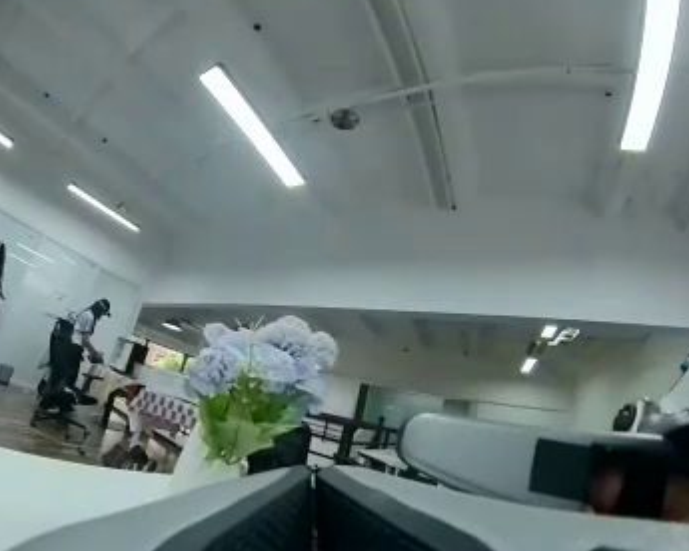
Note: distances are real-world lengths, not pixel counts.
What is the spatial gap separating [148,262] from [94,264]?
1.08m

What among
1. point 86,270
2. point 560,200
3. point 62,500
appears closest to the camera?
point 62,500

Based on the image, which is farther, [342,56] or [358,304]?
[358,304]

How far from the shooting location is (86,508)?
28.7 cm

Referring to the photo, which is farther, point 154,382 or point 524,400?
point 524,400

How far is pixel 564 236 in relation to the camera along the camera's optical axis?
9.404 feet

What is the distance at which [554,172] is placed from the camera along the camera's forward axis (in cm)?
276.3

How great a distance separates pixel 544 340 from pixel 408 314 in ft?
10.21

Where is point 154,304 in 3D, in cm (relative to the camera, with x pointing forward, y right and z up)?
(511.9, -361.7, -46.5)

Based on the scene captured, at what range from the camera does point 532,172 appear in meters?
2.87

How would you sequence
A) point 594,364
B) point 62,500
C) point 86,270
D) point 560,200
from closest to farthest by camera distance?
1. point 62,500
2. point 560,200
3. point 86,270
4. point 594,364

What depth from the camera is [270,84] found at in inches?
108.93

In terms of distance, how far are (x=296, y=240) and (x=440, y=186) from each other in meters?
2.06

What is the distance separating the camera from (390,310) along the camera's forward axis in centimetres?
329.4

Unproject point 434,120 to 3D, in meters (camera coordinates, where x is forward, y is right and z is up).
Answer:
(2.493, 0.772, 1.334)

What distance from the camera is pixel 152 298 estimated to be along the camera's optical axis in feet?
17.00

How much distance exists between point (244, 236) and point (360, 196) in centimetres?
204.4

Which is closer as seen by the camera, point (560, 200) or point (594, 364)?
point (560, 200)

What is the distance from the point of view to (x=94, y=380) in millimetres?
2542

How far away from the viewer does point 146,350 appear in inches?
143.90

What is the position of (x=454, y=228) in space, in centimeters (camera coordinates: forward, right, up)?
(339.8, 124.1, 54.8)

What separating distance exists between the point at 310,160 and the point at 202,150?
4.928 feet

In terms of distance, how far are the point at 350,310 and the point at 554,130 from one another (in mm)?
2738
